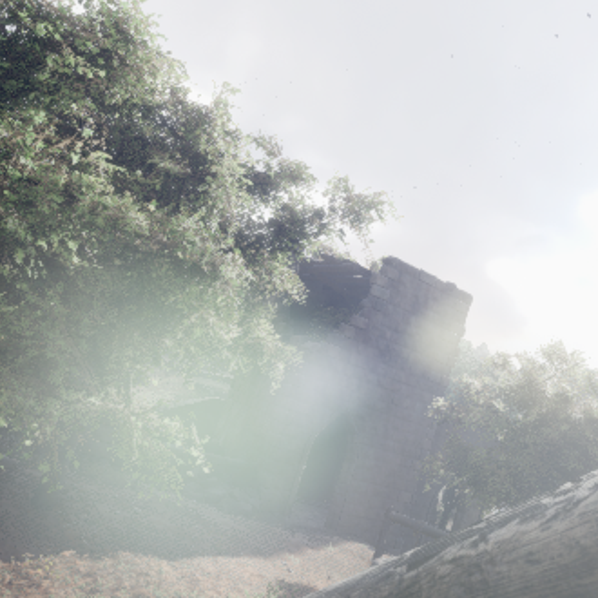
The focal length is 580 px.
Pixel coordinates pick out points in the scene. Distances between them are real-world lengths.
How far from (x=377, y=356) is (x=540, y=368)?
21.6 ft

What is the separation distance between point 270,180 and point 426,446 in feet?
42.1

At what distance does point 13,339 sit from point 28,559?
596 cm

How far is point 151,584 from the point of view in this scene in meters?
9.37

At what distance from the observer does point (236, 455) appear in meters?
21.2

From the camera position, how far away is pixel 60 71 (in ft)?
19.2

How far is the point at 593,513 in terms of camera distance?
104 centimetres

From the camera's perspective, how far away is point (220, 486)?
17864 mm

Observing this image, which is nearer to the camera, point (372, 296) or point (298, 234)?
point (298, 234)

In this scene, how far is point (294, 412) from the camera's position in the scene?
61.7 feet

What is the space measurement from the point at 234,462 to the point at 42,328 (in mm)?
15374

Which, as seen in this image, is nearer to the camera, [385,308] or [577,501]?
[577,501]

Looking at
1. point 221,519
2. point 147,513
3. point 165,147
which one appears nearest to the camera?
point 165,147

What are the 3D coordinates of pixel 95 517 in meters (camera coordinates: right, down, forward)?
(-3.68, 4.13, 11.19)

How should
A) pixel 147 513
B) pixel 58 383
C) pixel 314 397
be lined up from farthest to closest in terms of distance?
pixel 314 397 > pixel 147 513 > pixel 58 383

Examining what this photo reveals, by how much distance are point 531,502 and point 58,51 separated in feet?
20.6

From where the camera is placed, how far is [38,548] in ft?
31.7

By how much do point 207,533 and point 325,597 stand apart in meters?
11.7

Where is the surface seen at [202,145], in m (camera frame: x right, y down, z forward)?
(-1.41, -2.33, 9.79)

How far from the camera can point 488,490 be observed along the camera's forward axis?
13.8m

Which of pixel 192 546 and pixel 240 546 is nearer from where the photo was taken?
pixel 192 546

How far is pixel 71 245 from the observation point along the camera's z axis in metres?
6.00

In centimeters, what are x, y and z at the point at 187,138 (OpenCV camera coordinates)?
(-151, -226, 911)
